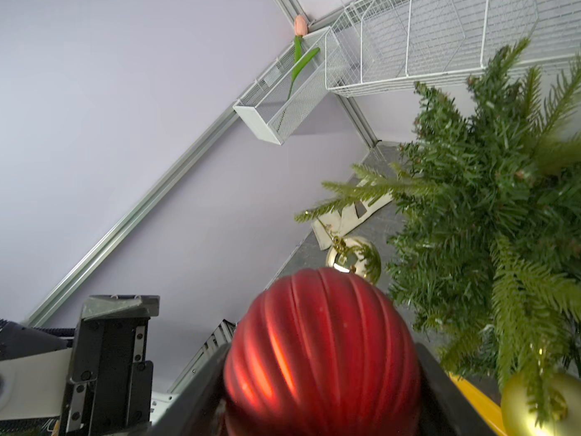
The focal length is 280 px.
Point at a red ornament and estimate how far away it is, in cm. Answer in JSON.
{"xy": [322, 371], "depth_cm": 6.5}
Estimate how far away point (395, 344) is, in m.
0.073
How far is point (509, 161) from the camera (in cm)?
18.6
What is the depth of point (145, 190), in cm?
64.9
